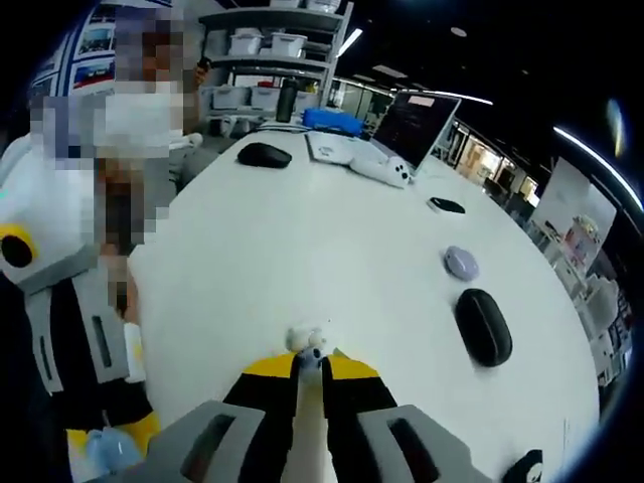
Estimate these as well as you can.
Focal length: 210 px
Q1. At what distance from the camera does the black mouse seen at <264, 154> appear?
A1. 335 mm.

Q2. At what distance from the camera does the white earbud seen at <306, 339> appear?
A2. 132 mm.

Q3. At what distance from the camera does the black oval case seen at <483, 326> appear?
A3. 143 mm.

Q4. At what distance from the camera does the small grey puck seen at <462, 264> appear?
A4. 217 mm.

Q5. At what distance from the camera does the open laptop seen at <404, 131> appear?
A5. 491 mm.

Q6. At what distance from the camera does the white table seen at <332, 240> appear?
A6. 224 mm.

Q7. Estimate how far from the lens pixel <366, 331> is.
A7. 151 mm.

